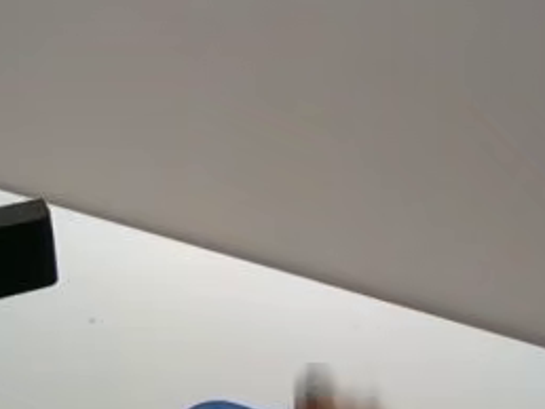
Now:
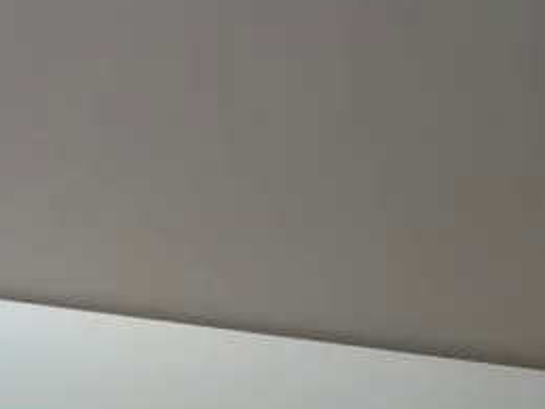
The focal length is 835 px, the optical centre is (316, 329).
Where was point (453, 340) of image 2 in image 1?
out of view
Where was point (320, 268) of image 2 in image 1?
out of view
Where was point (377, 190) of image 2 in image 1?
out of view
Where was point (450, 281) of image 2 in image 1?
out of view
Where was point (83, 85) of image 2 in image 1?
[442, 72]
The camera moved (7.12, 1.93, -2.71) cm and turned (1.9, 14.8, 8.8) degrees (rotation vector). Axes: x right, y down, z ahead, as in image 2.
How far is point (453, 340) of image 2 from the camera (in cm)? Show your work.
In image 1: out of view, so can't triangulate
Depth ~ 55.6 cm
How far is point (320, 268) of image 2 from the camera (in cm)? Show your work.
In image 1: out of view, so can't triangulate
Depth ~ 55.6 cm
